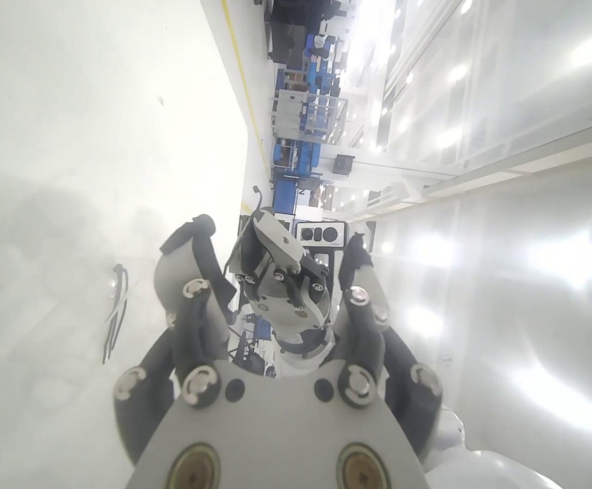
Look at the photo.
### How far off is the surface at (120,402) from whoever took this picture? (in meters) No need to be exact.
0.06 meters.

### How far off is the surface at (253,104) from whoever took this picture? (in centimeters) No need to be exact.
303 centimeters.

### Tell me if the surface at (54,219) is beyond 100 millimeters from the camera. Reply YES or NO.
YES.

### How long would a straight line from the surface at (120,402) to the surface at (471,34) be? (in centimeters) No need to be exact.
692 centimeters.

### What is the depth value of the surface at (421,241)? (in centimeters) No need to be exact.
522 centimeters.

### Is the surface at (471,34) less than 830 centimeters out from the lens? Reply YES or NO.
YES.

